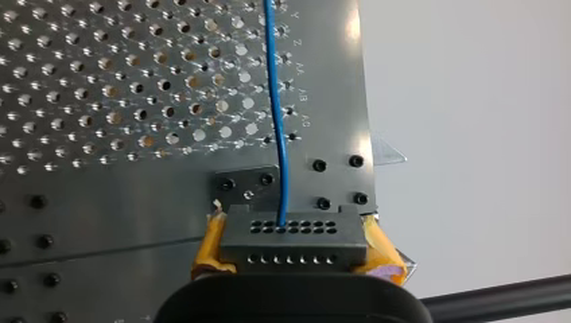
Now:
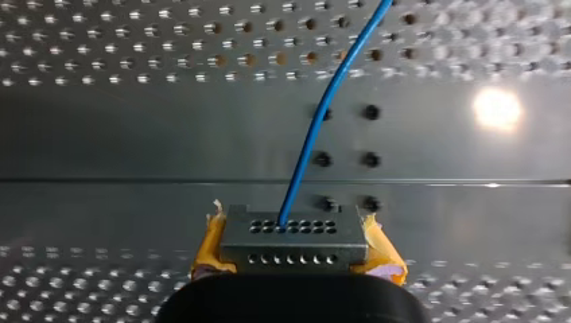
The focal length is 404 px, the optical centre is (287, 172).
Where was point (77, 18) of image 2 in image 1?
out of view
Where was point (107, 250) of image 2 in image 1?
out of view
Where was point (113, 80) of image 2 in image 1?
out of view
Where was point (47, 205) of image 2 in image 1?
out of view
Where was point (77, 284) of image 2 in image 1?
out of view
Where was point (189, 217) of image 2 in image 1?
out of view
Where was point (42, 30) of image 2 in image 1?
out of view
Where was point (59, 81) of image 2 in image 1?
out of view
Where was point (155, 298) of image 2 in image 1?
out of view
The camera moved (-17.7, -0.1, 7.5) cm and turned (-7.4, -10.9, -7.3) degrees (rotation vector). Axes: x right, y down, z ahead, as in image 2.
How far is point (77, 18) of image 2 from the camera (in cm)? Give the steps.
Same point in image 1: out of view, so can't triangulate
Estimated depth ~ 26.7 cm
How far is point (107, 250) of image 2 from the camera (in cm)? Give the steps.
Same point in image 1: out of view, so can't triangulate
Estimated depth ~ 29.9 cm
